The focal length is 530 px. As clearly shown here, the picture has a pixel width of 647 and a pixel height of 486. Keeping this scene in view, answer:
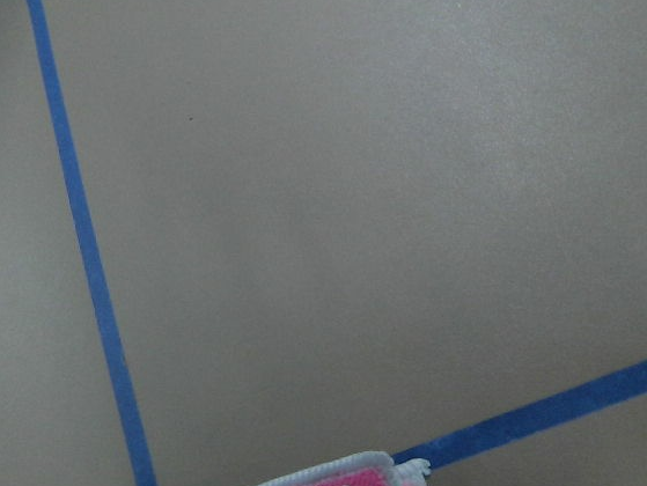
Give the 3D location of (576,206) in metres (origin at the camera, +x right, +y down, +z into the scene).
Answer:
(0.099, -0.014, 0.210)

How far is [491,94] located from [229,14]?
144mm

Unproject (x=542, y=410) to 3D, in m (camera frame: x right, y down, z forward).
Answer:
(0.080, 0.062, 0.197)

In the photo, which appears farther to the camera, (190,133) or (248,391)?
(190,133)

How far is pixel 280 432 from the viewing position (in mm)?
223

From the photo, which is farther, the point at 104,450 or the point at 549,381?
the point at 104,450

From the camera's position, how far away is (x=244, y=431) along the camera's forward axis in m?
0.23

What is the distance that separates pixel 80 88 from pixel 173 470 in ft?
0.70

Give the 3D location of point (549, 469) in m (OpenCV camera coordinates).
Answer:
(0.081, 0.081, 0.192)

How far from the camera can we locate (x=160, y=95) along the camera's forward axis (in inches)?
11.16

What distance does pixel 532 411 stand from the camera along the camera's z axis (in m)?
0.20

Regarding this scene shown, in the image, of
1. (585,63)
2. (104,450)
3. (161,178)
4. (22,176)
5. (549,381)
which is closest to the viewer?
(549,381)

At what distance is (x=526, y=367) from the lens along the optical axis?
0.662ft

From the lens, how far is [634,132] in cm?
21.1

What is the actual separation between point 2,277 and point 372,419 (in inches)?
8.38

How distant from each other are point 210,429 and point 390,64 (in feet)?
0.60

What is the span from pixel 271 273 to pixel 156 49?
14.7 centimetres

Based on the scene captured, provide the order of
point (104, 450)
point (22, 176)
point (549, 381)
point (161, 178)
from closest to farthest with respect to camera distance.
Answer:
1. point (549, 381)
2. point (104, 450)
3. point (161, 178)
4. point (22, 176)

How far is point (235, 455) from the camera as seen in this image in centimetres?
22.6

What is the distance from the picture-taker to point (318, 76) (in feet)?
0.85

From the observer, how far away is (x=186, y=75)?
0.923ft

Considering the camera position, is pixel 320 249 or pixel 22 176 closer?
pixel 320 249

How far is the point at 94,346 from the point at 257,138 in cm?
13.0
